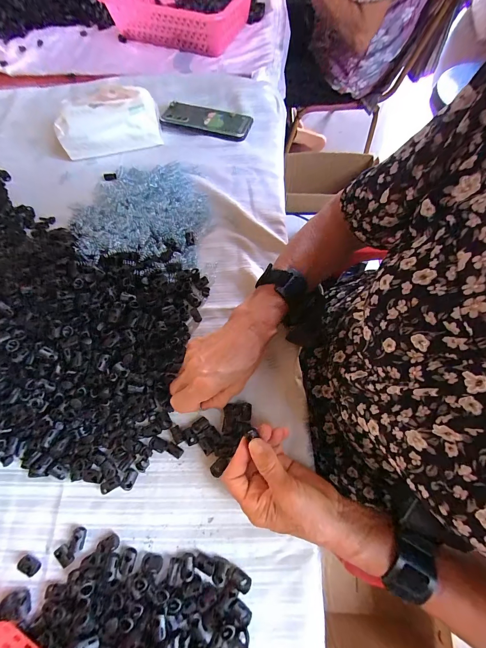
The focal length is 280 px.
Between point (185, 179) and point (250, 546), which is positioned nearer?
point (250, 546)

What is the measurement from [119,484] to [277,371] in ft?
0.711

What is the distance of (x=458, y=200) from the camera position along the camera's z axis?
0.618 feet

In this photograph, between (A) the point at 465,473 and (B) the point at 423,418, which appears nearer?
(A) the point at 465,473

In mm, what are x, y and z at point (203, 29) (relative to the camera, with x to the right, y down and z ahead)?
(-76, -568, 536)

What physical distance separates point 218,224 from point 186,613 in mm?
463

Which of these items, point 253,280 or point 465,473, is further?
point 253,280

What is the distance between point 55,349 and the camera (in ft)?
1.037

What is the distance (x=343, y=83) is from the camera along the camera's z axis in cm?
81.6

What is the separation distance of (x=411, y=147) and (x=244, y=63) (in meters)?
0.555

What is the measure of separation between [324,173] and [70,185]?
0.826 m

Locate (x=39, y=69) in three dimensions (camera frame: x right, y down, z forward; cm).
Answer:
(-43.4, -54.4, 59.5)

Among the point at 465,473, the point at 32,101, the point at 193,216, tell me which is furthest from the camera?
the point at 32,101

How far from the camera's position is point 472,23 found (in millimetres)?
1292

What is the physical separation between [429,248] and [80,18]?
0.964m

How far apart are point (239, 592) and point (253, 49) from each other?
948mm

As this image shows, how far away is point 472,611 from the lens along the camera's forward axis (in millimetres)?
226

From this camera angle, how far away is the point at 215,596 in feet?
0.877

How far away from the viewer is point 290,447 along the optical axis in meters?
0.317

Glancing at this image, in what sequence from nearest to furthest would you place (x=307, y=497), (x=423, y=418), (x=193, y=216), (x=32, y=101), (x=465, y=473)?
(x=465, y=473)
(x=423, y=418)
(x=307, y=497)
(x=193, y=216)
(x=32, y=101)

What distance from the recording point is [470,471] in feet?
0.548

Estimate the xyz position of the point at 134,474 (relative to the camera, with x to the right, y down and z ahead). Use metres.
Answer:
(-0.121, 0.169, 0.311)

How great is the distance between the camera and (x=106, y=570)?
280mm
